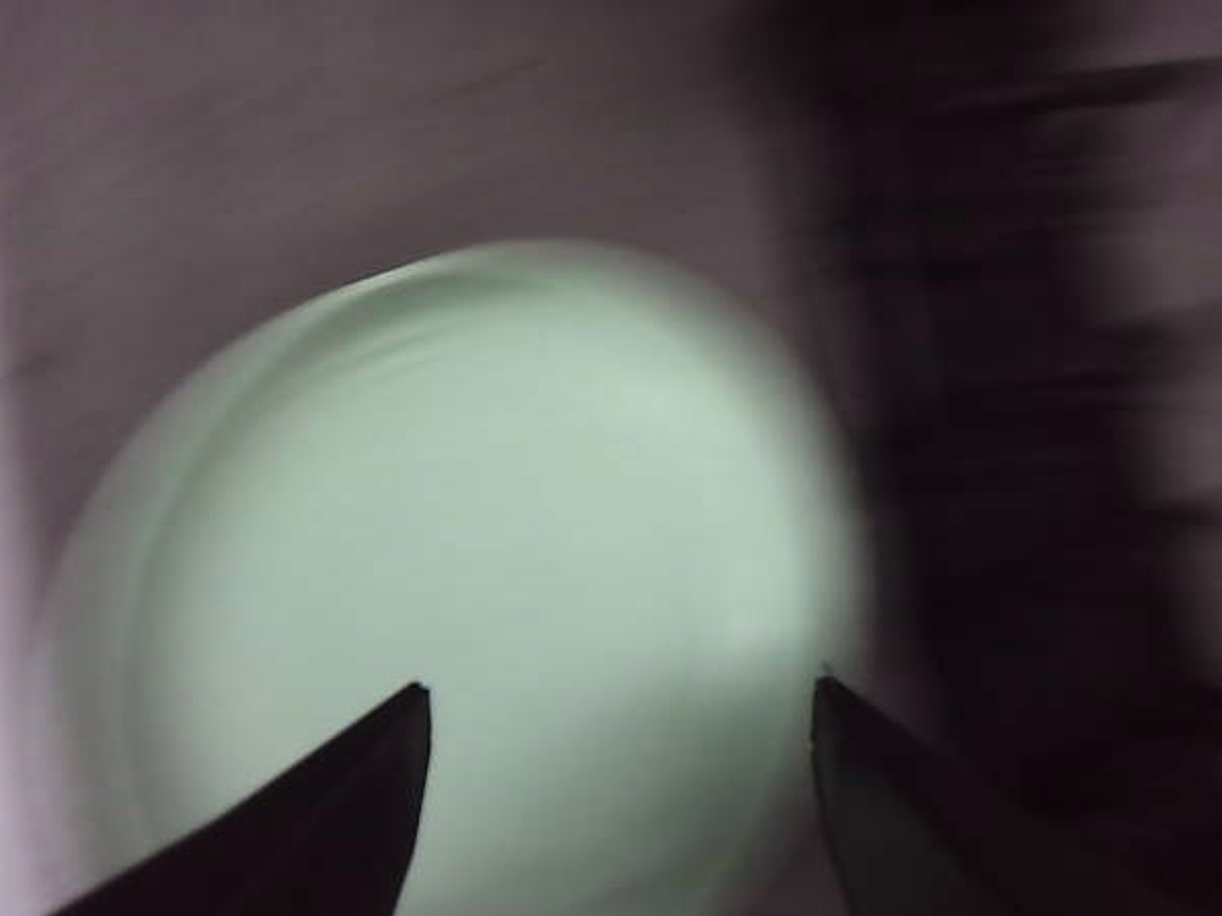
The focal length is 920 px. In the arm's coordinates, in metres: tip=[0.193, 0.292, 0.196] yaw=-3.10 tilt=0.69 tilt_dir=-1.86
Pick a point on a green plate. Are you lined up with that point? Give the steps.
Green plate: at (518, 477)
Where the gripper would land if lowered vertically: (474, 732)
Gap right in the picture: about 0.008 m
Gap up in the picture: about 0.077 m
Picture right, in the arm's axes = (cos(yaw), sin(yaw)) = (cos(-3.10), sin(-3.10)) = (-0.999, -0.042)
Picture up, in the arm's axes = (-sin(yaw), cos(yaw)) = (0.042, -0.999)
Move = gap right * picture right + gap up * picture up = 0.008 * (-0.999, -0.042) + 0.077 * (0.042, -0.999) = (-0.005, -0.077) m
Goal = tip + move = (0.193, 0.292) + (-0.005, -0.077) = (0.188, 0.215) m
Distance to move = sqrt((-0.005)^2 + (-0.077)^2) = 0.077 m
Lined up (within 0.02 m)? 0.077 >= 0.02, so no
